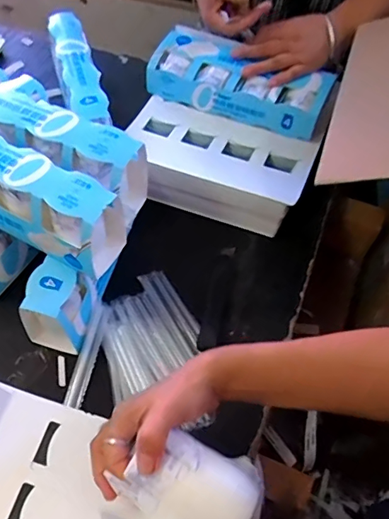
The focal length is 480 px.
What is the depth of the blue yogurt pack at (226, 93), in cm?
75.1
